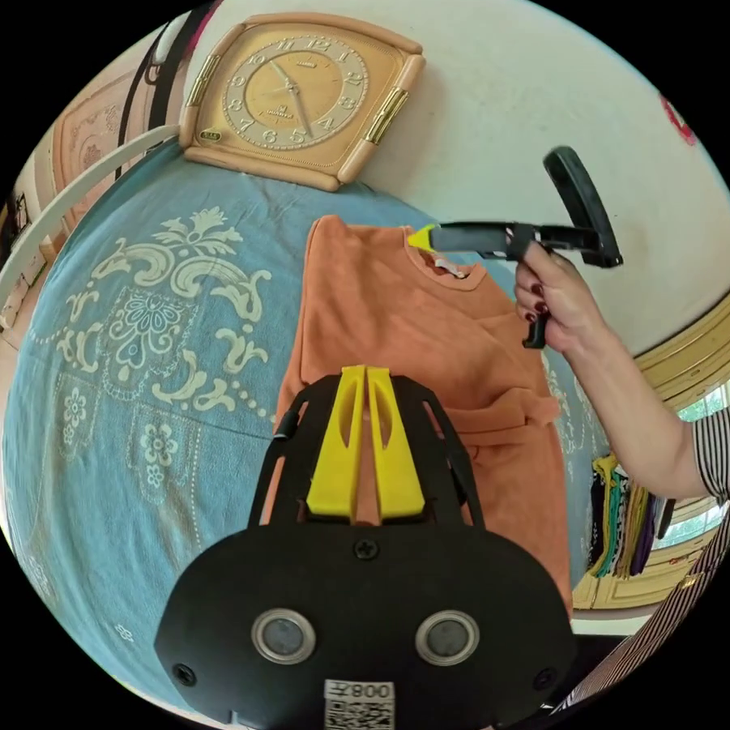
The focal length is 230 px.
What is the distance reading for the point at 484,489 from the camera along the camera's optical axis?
0.943 ft

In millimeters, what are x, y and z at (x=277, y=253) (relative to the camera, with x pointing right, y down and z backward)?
(-129, -166, -300)

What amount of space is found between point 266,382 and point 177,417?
0.103 meters

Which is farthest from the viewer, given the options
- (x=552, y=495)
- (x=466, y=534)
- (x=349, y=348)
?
(x=552, y=495)

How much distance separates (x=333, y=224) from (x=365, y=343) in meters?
0.196

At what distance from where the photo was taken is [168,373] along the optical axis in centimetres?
18.6

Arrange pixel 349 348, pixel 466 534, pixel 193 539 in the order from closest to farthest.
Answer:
pixel 466 534 → pixel 193 539 → pixel 349 348

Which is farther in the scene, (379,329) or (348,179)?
(348,179)

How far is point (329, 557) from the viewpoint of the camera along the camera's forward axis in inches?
1.69

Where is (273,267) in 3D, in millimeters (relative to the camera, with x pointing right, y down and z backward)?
(-128, -137, -288)

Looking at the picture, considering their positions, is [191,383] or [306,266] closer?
[191,383]

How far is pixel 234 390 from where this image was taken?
0.699 feet

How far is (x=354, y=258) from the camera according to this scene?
313mm

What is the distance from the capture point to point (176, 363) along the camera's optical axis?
19.4cm

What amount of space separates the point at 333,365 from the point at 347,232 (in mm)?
219

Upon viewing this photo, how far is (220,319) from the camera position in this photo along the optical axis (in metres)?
0.233

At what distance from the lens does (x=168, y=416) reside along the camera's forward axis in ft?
0.567

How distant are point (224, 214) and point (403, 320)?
13.63 inches

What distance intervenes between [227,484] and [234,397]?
0.088 metres

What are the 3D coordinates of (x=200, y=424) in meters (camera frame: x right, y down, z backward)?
(-0.164, 0.057, -0.186)

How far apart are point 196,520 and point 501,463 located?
1.432 ft

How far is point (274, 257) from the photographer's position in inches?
11.63
